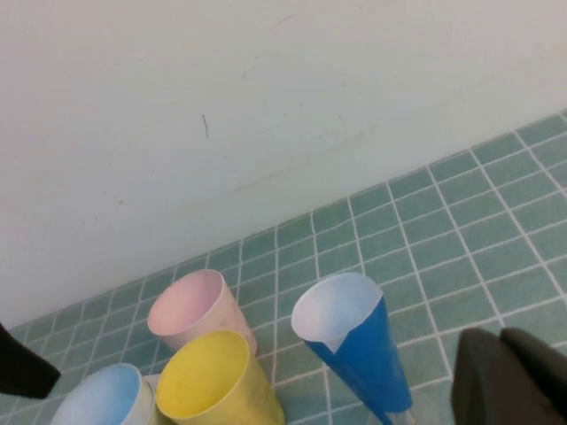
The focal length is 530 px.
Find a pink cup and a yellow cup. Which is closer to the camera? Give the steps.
Pink cup: at (198, 305), depth ≈ 48.0 cm
Yellow cup: at (213, 382), depth ≈ 39.7 cm
Comparison: 39.7 < 48.0
Closer to the camera: yellow cup
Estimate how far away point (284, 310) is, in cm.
48.6
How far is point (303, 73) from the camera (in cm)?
50.8
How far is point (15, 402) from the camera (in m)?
0.566
